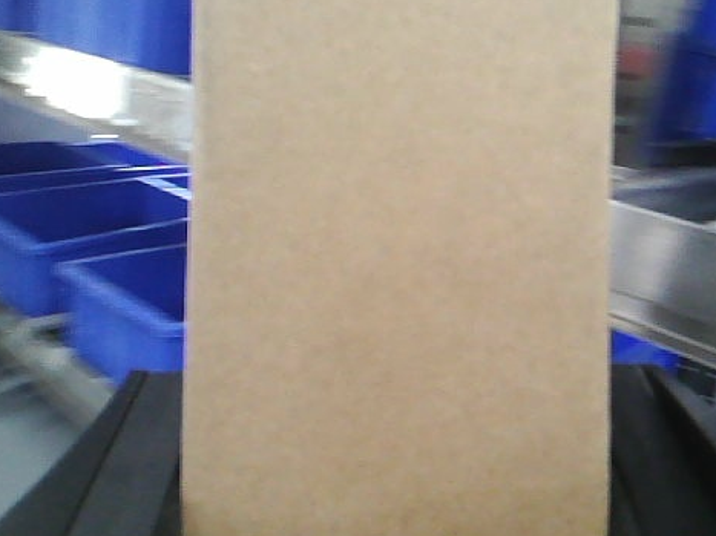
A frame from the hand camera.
The tan cardboard box at (x=399, y=238): less than 10 cm from camera? Write 1 for yes and 0 for no.
1
The spot at (x=560, y=14): less than 4.6 cm from camera? Write 1 for yes and 0 for no.
0
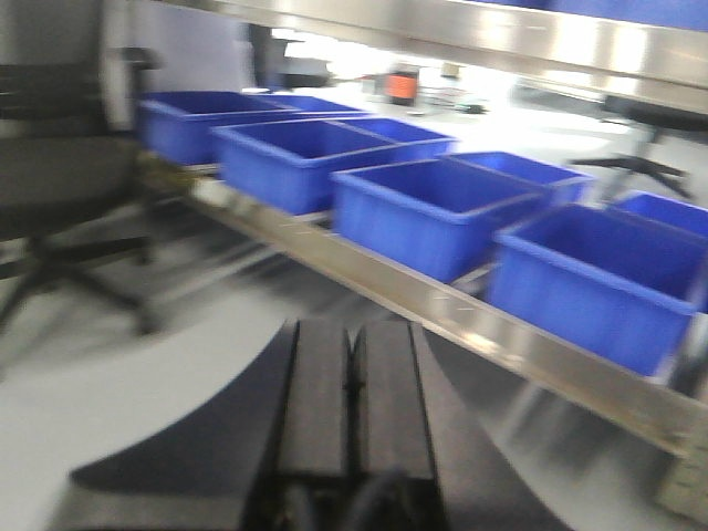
The black office chair at (x=55, y=188): less than 300 cm from camera? Write 1 for yes and 0 for no.
1
The shelf lip at (x=498, y=333): less than 170 cm from camera? Write 1 for yes and 0 for no.
1
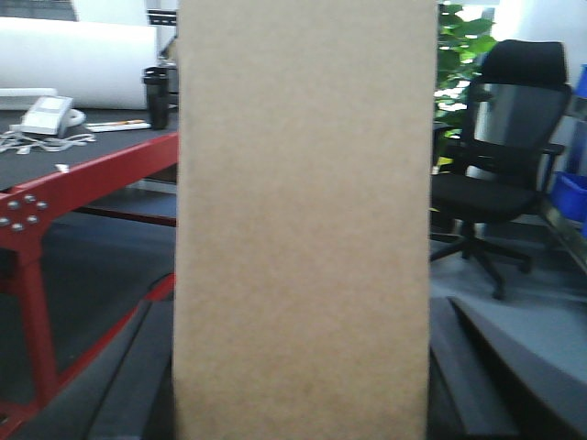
The spot at (x=324, y=385): less than 10 cm from camera? Write 1 for yes and 0 for no.
1
The plain tan-brown rectangular cardboard box at (x=302, y=221): less than 17 cm from camera? Write 1 for yes and 0 for no.
1
